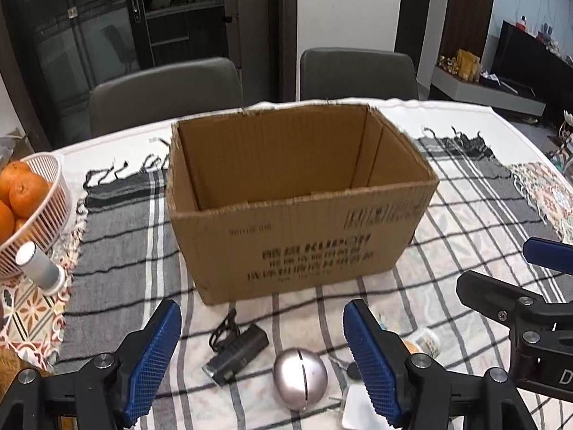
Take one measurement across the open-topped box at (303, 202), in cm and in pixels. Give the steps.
Actual span ≈ 20.3 cm
Edge pixels: (288, 107), (318, 286)
Span in pixels = √((318 - 288)² + (286 - 107)²) = 181 px
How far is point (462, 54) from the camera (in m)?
1.800
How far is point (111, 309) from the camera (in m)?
0.311
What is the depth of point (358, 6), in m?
1.085
